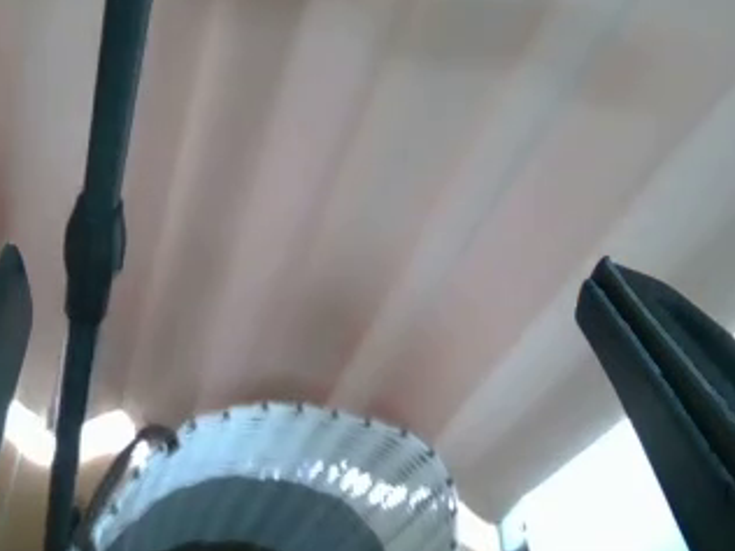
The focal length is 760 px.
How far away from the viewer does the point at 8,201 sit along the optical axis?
713 mm

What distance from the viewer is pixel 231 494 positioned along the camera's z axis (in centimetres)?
83.6

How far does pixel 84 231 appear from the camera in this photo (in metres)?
0.353

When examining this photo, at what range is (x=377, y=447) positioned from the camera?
2.568 ft
